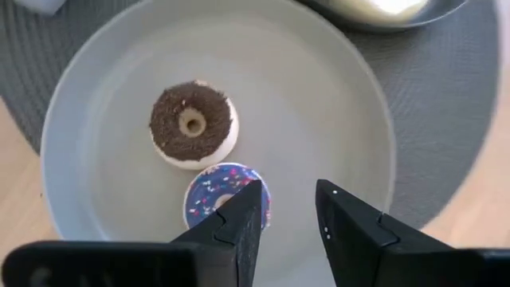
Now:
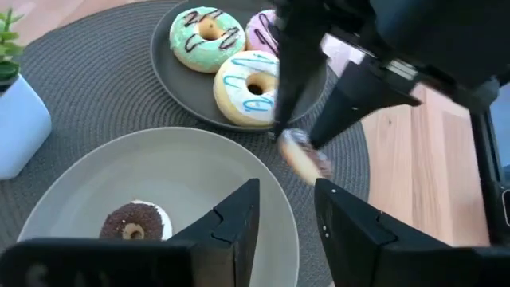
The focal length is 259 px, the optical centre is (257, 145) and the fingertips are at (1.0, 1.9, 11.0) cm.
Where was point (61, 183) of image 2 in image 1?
[100, 43]
